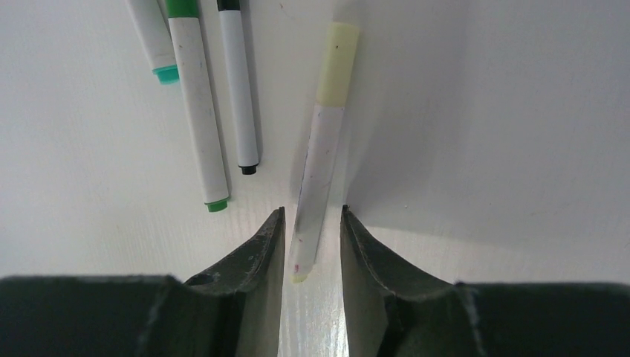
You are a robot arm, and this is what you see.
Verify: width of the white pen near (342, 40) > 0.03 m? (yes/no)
no

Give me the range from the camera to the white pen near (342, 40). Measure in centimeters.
12 cm

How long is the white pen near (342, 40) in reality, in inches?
5 in

